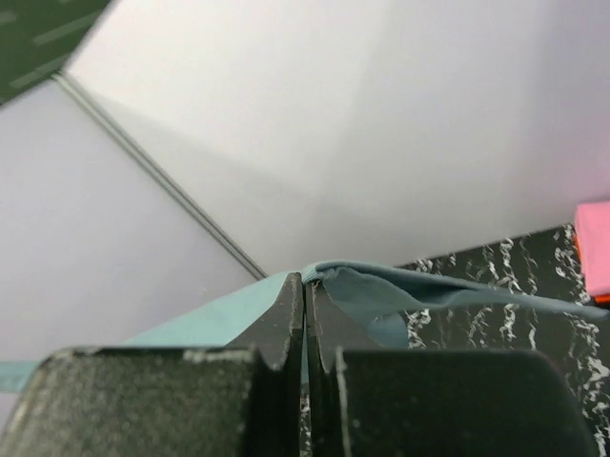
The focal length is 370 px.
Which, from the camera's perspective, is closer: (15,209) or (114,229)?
(15,209)

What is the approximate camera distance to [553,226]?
853mm

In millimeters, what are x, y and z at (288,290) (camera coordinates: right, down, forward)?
(-7, 19, 121)

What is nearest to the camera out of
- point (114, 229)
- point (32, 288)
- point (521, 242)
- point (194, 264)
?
point (32, 288)

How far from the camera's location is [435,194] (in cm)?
88.2

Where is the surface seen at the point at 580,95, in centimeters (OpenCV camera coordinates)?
(47.8, -24.1, 64.8)

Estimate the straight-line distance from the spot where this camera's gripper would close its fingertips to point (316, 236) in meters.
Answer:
0.95

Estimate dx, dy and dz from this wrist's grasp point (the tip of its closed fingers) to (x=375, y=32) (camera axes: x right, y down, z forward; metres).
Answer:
(0.121, -0.381, 0.520)

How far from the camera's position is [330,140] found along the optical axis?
0.85m

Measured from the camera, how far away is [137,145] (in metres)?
1.03

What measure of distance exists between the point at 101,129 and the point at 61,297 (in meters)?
0.45

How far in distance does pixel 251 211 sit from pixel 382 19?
0.63 meters

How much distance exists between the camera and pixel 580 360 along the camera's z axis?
0.63 m

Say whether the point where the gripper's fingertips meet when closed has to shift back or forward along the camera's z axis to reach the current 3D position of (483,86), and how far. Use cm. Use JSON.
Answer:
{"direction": "forward", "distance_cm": 53.3}

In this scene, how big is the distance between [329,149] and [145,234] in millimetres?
557

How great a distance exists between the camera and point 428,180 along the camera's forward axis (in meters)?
0.86

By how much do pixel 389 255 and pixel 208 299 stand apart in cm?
55.3

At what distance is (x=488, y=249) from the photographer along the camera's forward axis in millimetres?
926

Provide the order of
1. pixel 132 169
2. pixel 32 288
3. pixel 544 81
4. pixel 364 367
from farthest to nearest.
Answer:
1. pixel 132 169
2. pixel 32 288
3. pixel 544 81
4. pixel 364 367

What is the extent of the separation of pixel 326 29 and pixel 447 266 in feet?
2.08

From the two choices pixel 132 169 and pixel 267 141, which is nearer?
pixel 267 141

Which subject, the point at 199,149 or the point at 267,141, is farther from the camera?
the point at 199,149

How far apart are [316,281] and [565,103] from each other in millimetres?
745

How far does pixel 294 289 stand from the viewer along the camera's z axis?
0.12m

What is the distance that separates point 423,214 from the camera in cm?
93.3

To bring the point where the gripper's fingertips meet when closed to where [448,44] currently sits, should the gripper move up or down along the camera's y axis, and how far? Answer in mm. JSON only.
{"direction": "up", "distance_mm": 351}

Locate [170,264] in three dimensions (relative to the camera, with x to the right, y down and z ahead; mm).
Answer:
(-394, 90, 1059)
